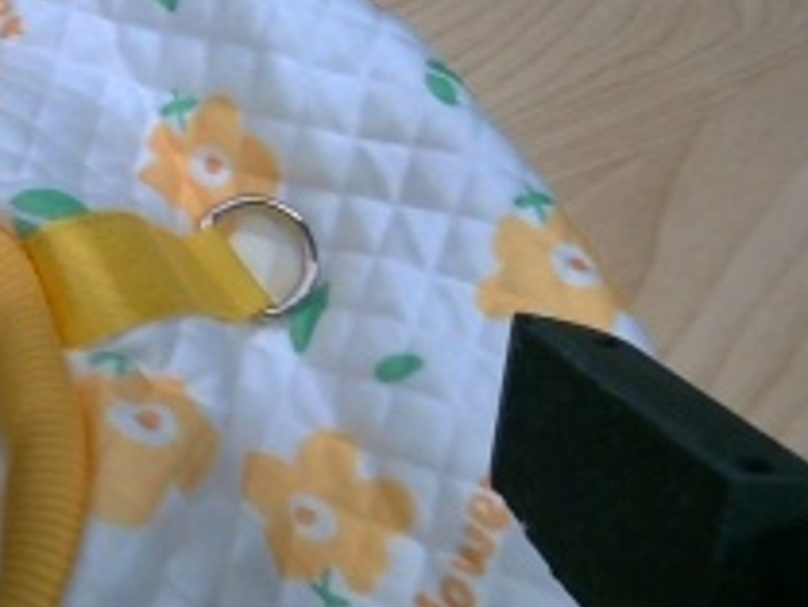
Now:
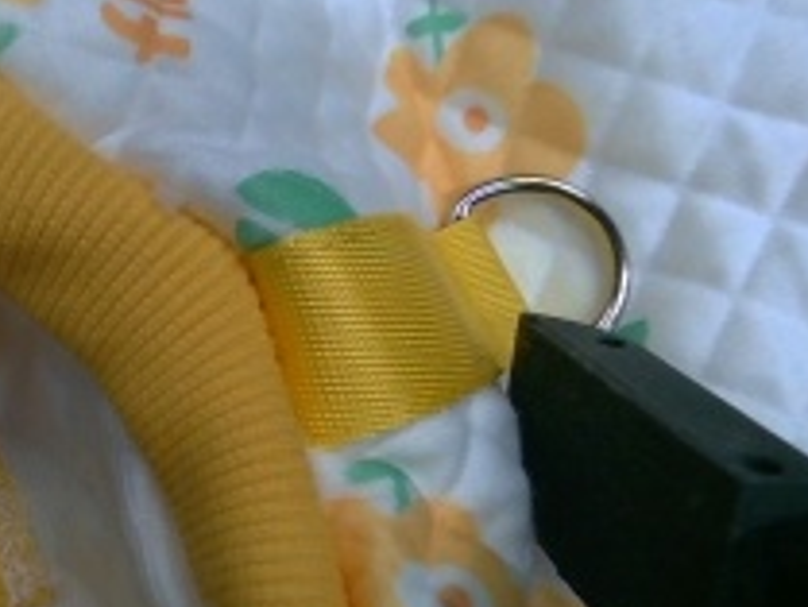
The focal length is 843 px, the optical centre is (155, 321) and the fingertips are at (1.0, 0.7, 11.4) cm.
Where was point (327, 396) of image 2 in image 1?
[77, 319]
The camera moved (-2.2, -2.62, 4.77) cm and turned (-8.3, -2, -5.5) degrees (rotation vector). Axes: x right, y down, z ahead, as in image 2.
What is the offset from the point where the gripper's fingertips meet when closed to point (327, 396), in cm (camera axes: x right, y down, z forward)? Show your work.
Match in image 1: (77, 319)
Lens distortion: small
Corrected for the turn = (77, 319) rotated by (8.3, 2, 5.5) degrees = (112, 190)
Shift in x = 112 - 327 = -215 px
Pixels from centre = 112 - 155 = -43 px
Depth = (focal length * move right - pixels from centre * move ahead) / shift = (843 * (-2.2) - (-43) * 4.77) / (-215) = (-1854.6 - (-205.11)) / (-215) = -1649.49 / (-215) = 7.7 cm
Right of the camera = (x - centre x) * depth / focal length = (327 - 155) * 7.7 / 843 = 1.6 cm
Down from the camera = (y - centre y) * depth / focal length = (396 - 321) * 7.7 / 843 = 0.7 cm
Offset = (right, down, depth) - fingertips = (1.6, 0.7, 7.7) - (1.0, 0.7, 11.4) = (0.6, 0.0, -3.7) cm
Between the fingers? maybe
